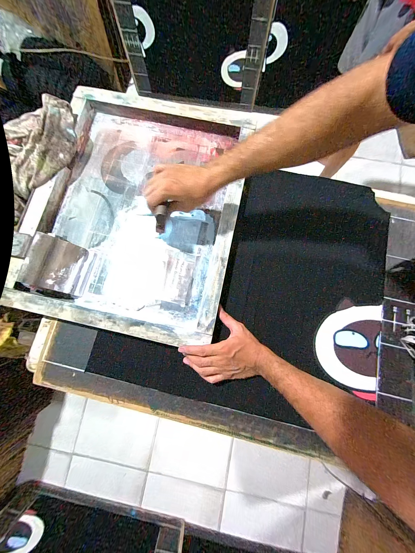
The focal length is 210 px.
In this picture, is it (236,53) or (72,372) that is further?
(236,53)

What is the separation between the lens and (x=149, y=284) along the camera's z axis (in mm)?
478

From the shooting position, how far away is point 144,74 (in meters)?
1.34

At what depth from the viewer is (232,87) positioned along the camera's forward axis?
4.329 ft

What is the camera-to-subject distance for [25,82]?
49.67 inches

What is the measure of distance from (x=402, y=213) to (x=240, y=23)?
122.2cm

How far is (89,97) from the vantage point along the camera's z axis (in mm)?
532

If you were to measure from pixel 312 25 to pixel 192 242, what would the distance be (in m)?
1.43

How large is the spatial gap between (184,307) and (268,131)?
35.3 cm

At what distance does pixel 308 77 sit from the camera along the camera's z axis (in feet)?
4.17

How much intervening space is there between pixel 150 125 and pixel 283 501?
171.8 centimetres

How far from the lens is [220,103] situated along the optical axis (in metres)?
1.43

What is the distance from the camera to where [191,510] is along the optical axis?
3.415 feet

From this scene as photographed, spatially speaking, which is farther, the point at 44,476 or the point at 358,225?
the point at 44,476

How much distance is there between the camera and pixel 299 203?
53.5 cm

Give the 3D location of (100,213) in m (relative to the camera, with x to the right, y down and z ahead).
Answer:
(-0.261, -0.152, 0.511)

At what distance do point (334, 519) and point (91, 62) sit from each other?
276.3cm

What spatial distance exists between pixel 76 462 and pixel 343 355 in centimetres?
139.4

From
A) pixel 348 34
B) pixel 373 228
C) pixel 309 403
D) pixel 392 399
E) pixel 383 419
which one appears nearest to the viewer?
pixel 383 419

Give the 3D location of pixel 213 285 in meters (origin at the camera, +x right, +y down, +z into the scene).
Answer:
(0.012, 0.019, 0.440)

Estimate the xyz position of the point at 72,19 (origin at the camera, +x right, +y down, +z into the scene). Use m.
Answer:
(-0.742, -1.418, 1.157)

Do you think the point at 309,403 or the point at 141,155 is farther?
the point at 141,155

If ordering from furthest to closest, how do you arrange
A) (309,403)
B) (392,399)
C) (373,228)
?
(373,228) → (392,399) → (309,403)
